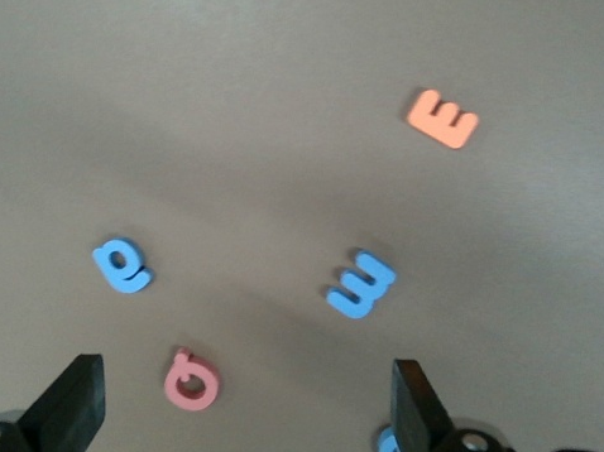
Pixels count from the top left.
- What lateral correction lines the TCP up with the orange letter in centimetres? Reply in plain English.
- With respect to the gripper tips, the lateral displacement of the orange letter is 10 centimetres right.
- In camera terms, does the TCP go up or down to point at the orange letter? Reply in plain English.
- As shown by the wrist cam, the gripper reaches the orange letter in aim by moving up.
- Depth to the orange letter, please. I need it in centimetres. Reply in plain English.
- From the look of it, the orange letter is 25 centimetres from the camera.
